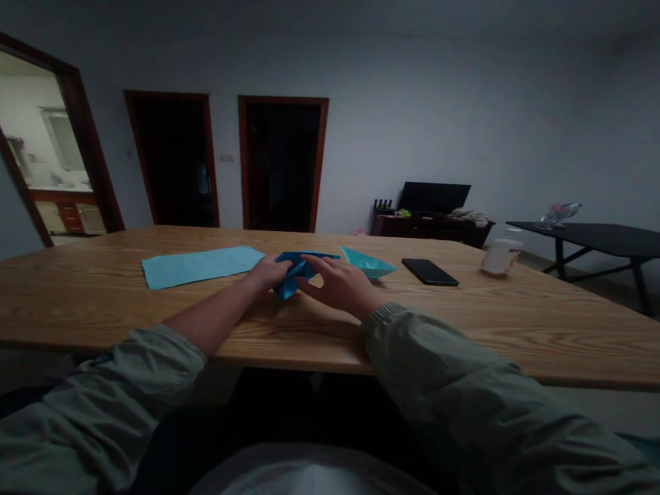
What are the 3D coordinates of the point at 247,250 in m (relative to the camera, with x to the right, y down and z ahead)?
(-0.249, 0.012, 0.671)

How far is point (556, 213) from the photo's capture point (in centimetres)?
166.8

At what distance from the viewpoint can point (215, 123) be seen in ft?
7.012

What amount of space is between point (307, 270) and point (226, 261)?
26.2 cm

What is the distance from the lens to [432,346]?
276 mm

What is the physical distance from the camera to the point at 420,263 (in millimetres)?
676

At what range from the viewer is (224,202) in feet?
8.353

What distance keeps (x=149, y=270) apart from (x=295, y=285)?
36.8 cm

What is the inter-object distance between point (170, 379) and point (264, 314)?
17.3cm

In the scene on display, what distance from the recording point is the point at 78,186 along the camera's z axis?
7.516 ft

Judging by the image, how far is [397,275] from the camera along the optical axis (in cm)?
58.1

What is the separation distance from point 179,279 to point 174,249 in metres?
0.234

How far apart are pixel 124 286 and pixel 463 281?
0.736 meters

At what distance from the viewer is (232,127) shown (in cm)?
218.2

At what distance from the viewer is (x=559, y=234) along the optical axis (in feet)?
5.723

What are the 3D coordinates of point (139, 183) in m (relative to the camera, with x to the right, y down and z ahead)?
(-2.039, -0.908, 2.267)

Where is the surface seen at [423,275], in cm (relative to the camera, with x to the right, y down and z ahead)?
(22.4, 9.0, 59.8)
